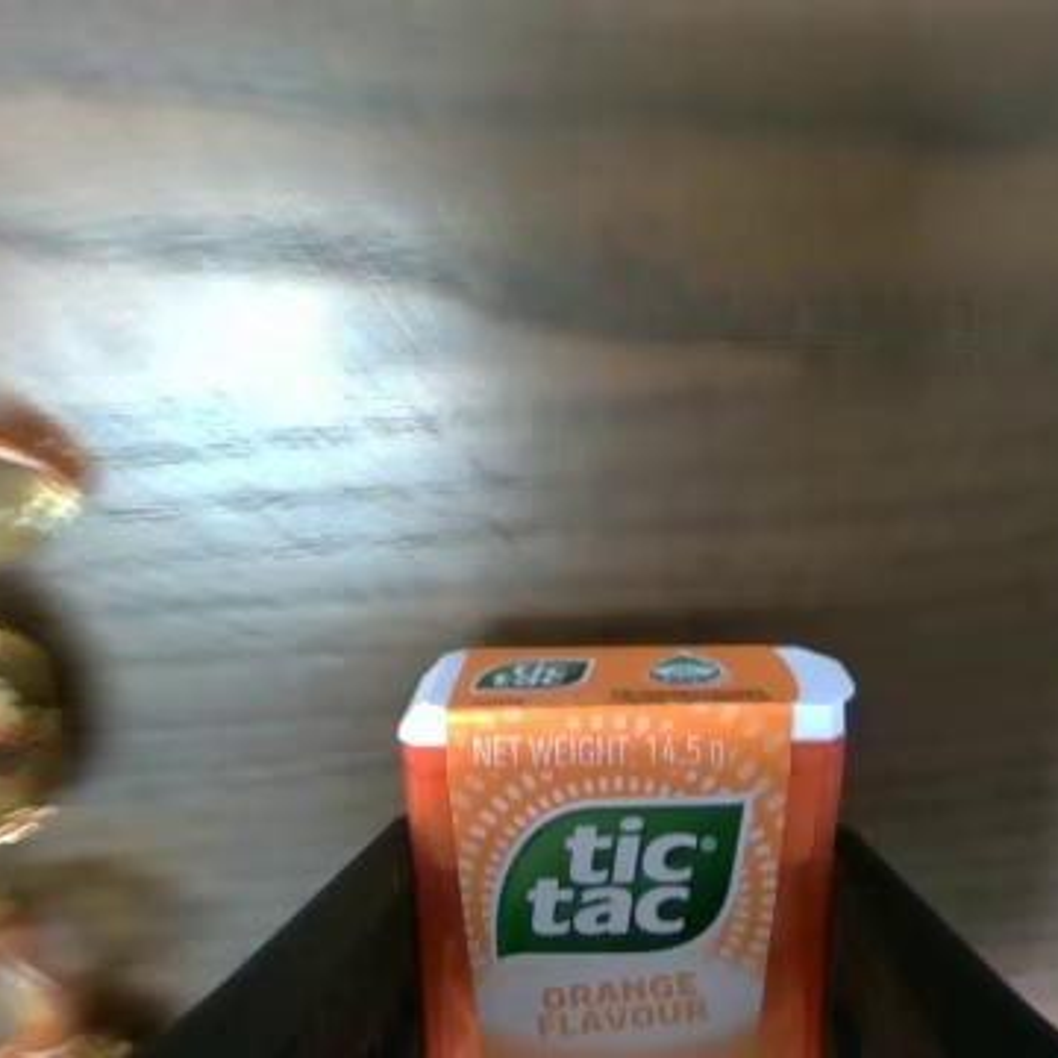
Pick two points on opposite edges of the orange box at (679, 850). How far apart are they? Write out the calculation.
Actual size ≈ 3.6 cm
Edges: (415, 850), (833, 850)
Size in the image = 833 − 415 = 418 px
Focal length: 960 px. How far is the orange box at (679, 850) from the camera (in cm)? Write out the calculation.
Depth = focal length × actual size ÷ size in the image = 960 × 3.6 ÷ 418 = 8.3 cm
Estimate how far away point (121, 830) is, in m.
0.110
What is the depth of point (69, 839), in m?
0.110
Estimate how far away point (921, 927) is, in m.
0.071
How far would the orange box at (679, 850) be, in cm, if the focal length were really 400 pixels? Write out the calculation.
Depth = focal length × actual size ÷ size in the image = 400 × 3.6 ÷ 418 = 3.4 cm
